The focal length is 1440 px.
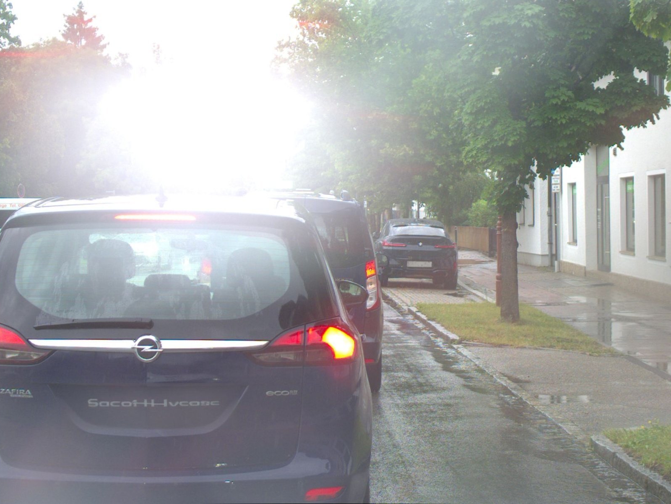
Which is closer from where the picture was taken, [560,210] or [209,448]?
[209,448]

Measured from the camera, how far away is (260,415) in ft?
18.0

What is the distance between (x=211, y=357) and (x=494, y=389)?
27.5 feet

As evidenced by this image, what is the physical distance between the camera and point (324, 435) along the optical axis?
5505 mm

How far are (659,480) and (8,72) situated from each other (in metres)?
44.1

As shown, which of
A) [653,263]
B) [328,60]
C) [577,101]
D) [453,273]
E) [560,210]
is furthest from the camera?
[328,60]

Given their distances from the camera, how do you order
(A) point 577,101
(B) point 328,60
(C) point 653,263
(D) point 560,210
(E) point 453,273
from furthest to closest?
(B) point 328,60 → (D) point 560,210 → (E) point 453,273 → (C) point 653,263 → (A) point 577,101

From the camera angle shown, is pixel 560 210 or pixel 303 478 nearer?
pixel 303 478

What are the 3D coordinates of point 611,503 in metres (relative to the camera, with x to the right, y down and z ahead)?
(1.53, 1.39, 8.00)

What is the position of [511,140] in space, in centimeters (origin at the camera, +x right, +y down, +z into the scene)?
(230, -144, 1882)

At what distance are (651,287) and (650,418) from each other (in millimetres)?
18217

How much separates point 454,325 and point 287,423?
14.7m

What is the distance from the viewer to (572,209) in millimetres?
40044

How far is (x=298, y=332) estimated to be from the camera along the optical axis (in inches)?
218

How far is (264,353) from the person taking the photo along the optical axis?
5.45m

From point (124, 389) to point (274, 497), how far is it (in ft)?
2.30

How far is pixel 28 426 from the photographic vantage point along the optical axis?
5.49 meters

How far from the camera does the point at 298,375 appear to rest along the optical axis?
552 centimetres

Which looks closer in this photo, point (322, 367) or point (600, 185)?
point (322, 367)

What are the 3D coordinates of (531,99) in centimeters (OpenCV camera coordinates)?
(280, -217, 2061)

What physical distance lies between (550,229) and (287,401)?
1594 inches

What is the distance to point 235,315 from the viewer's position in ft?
18.0

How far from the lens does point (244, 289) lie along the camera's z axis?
5.49m
